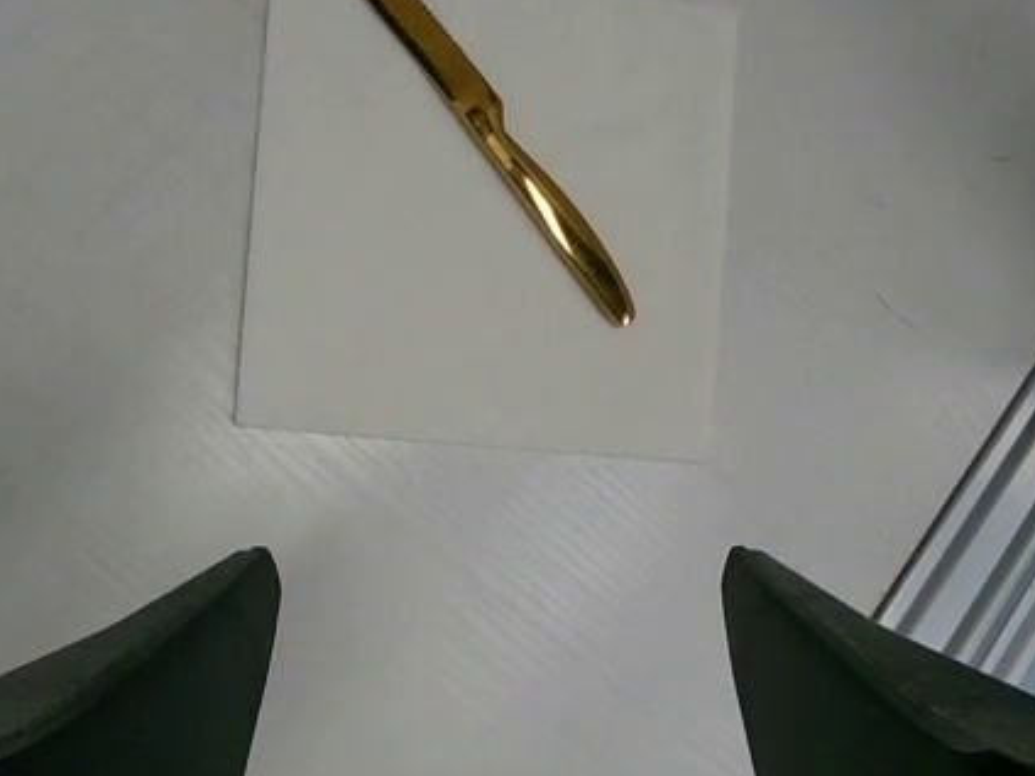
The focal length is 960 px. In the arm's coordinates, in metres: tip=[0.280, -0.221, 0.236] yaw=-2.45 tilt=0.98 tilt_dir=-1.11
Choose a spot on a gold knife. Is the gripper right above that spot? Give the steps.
Gold knife: at (466, 91)
Where the gripper would land: (310, 538)
Offset right in the image ≈ 0.058 m
Offset up in the image ≈ 0.175 m
Image right, in the arm's axes = (cos(yaw), sin(yaw)) = (cos(-2.45), sin(-2.45)) = (-0.770, -0.638)
Image up, in the arm's axes = (-sin(yaw), cos(yaw)) = (0.638, -0.770)
Move = offset right · image right + offset up · image up = 0.058 · (-0.770, -0.638) + 0.175 · (0.638, -0.770) = (0.067, -0.172) m
Target = tip + move = (0.280, -0.221) + (0.067, -0.172) = (0.347, -0.393) m
Length of the move = √(0.067² + (-0.172)²) = 0.185 m
Lined up (within 0.02 m)? 0.185 ≥ 0.02, so no
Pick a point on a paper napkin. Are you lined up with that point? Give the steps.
Paper napkin: at (380, 275)
Where the gripper would land: (310, 538)
Offset right in the image ≈ 0.025 m
Offset up in the image ≈ 0.100 m
Image right, in the arm's axes = (cos(yaw), sin(yaw)) = (cos(-2.45), sin(-2.45)) = (-0.770, -0.638)
Image up, in the arm's axes = (-sin(yaw), cos(yaw)) = (0.638, -0.770)
Move = offset right · image right + offset up · image up = 0.025 · (-0.770, -0.638) + 0.100 · (0.638, -0.770) = (0.045, -0.093) m
Target = tip + move = (0.280, -0.221) + (0.045, -0.093) = (0.325, -0.314) m
Length of the move = √(0.045² + (-0.093)²) = 0.103 m
Lined up (within 0.02 m)? 0.103 ≥ 0.02, so no
